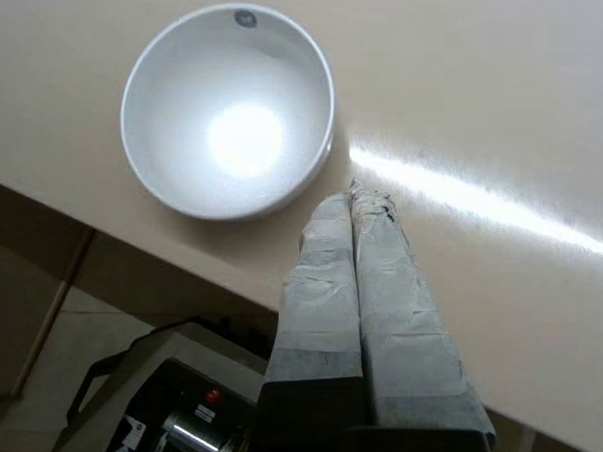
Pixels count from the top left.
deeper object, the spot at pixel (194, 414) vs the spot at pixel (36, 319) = spot at pixel (36, 319)
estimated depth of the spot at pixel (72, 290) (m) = 1.364
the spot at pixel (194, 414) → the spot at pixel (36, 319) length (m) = 0.614
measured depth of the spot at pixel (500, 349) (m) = 0.252
